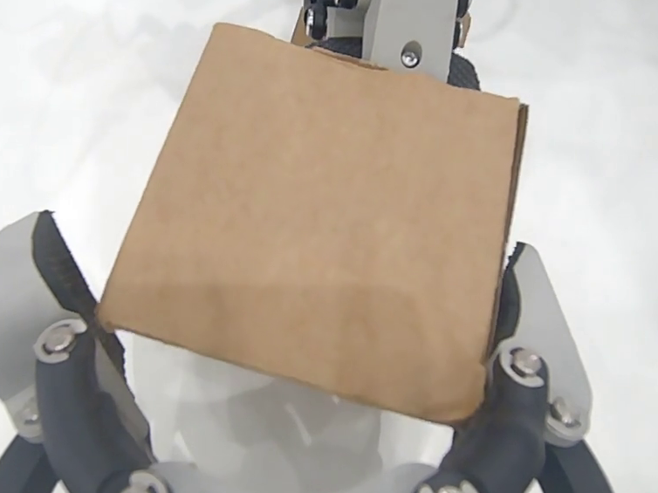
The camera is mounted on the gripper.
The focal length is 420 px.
### What's the depth of the cardboard located at (321, 223) in this frame? Answer in cm. Round it.
~9 cm

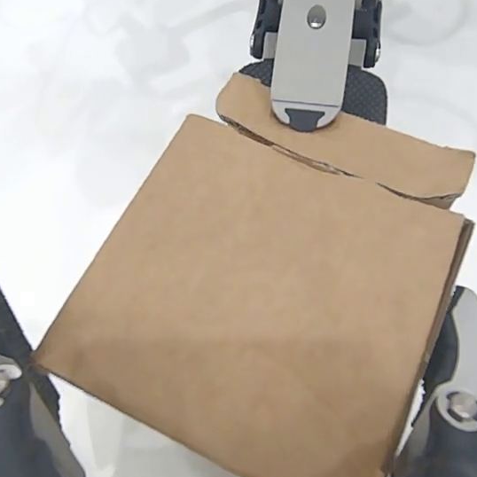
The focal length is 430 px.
### What's the depth of the cardboard located at (263, 303) in this frame? Answer in cm. Round it.
~10 cm

